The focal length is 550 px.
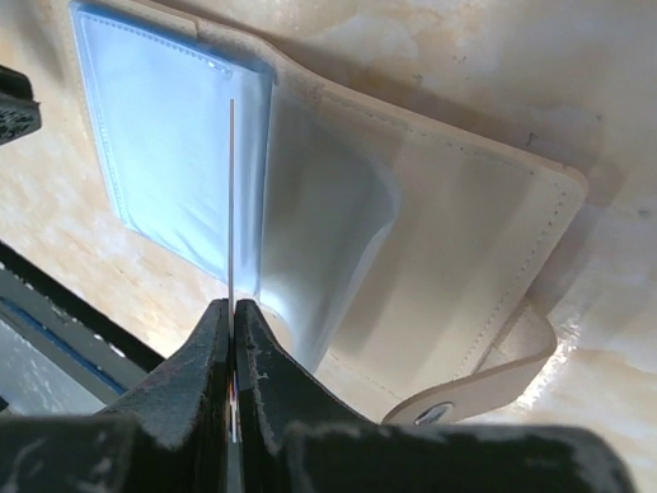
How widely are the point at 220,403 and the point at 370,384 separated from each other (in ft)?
0.390

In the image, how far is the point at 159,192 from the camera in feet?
0.597

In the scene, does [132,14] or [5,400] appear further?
[5,400]

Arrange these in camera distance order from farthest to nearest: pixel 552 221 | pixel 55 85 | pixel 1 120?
pixel 55 85, pixel 1 120, pixel 552 221

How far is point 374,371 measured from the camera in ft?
0.631

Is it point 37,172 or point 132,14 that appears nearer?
point 132,14

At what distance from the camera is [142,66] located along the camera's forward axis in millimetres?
152

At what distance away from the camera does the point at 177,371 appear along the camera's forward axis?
9.2 cm

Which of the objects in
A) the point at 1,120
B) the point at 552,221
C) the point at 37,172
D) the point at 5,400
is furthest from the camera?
the point at 5,400

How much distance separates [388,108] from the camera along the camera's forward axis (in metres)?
0.130

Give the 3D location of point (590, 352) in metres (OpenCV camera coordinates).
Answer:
(0.065, 0.027, 0.150)

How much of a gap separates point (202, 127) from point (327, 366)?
0.103m

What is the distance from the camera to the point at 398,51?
122 millimetres

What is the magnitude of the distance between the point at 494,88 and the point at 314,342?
0.110m

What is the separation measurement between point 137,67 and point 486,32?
9.6 centimetres

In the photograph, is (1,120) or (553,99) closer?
(553,99)

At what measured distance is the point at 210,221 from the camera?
17.9cm

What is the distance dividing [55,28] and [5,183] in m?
0.149

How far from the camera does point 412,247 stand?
0.144 metres

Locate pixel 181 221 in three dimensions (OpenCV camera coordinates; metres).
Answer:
(-0.052, -0.009, 0.187)

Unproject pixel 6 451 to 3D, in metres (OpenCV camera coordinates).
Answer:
(-0.019, 0.012, 0.030)

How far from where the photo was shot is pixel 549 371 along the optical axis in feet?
0.528

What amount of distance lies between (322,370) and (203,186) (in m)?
0.088
